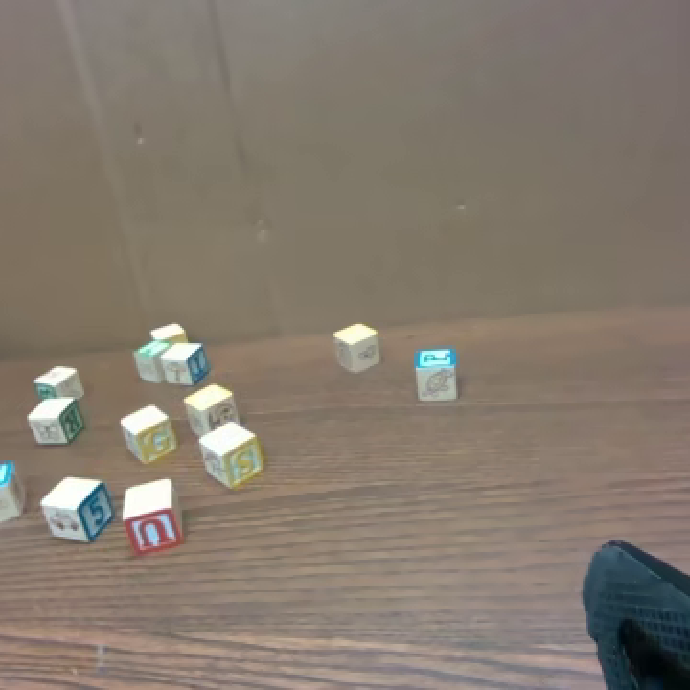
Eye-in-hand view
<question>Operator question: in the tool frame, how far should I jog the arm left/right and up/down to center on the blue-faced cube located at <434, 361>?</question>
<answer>right: 10.9 cm, then down: 14.1 cm</answer>
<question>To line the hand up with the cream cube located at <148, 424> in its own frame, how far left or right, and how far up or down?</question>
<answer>left: 11.0 cm, then down: 18.4 cm</answer>
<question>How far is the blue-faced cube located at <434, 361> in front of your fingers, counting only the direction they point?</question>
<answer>36.0 cm</answer>
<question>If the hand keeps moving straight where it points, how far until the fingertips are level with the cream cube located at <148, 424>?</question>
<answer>33.5 cm</answer>
